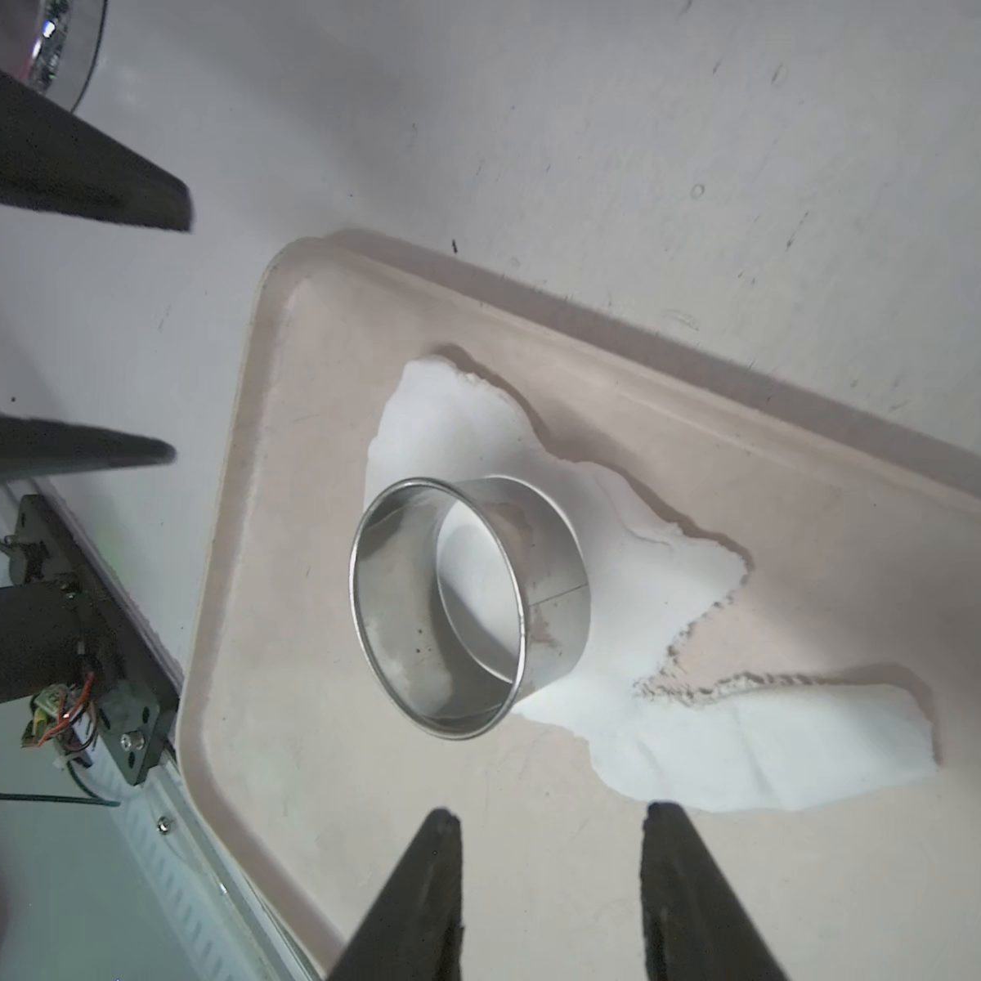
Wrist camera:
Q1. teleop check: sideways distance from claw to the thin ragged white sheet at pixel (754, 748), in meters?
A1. 0.063 meters to the right

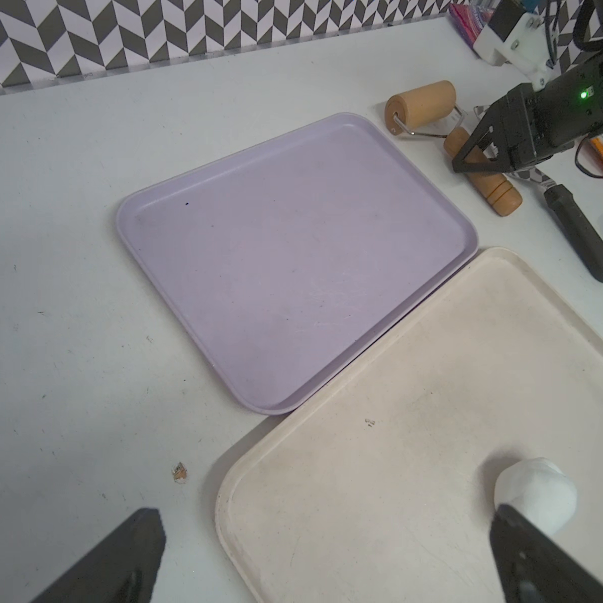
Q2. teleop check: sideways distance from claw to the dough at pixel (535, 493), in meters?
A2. 0.180 meters to the right

